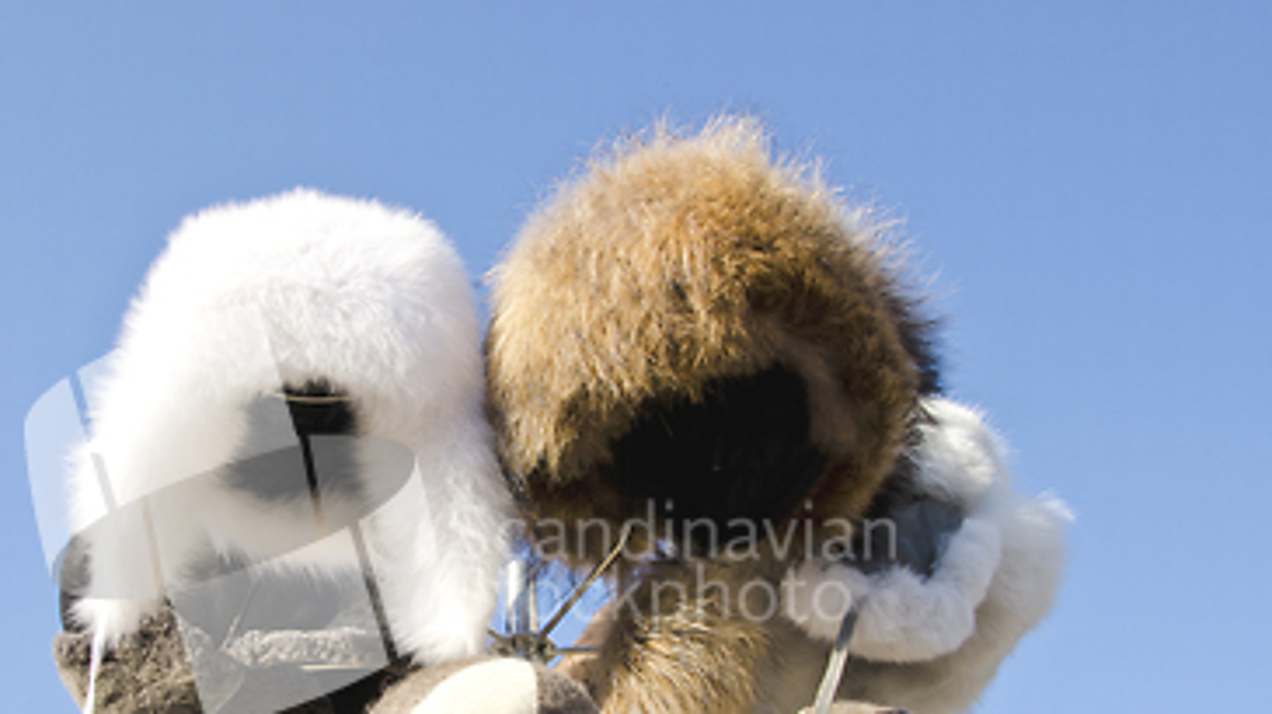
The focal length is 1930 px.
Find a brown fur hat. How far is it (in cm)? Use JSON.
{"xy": [702, 343], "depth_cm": 104.4}
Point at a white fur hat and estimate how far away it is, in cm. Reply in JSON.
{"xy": [287, 343], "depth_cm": 113.0}
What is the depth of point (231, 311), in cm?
113.4
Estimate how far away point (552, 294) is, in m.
1.094
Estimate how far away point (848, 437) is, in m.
1.090
